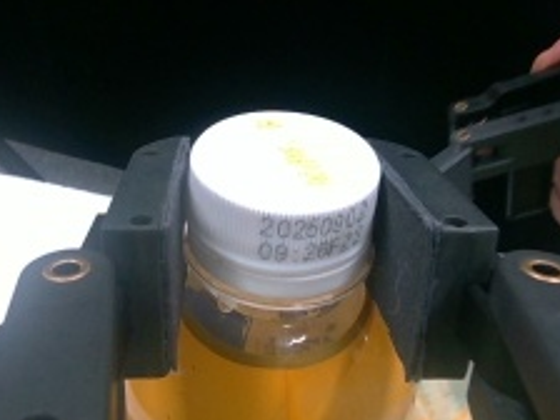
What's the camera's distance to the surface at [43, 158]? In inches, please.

The surface at [43, 158] sits about 56.3 inches away.

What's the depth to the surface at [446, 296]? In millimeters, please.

I'd say 80 millimeters.

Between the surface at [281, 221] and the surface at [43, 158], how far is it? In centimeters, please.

The distance is about 149.9 centimeters.

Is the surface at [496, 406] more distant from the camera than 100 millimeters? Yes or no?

no

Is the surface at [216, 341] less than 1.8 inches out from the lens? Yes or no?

no

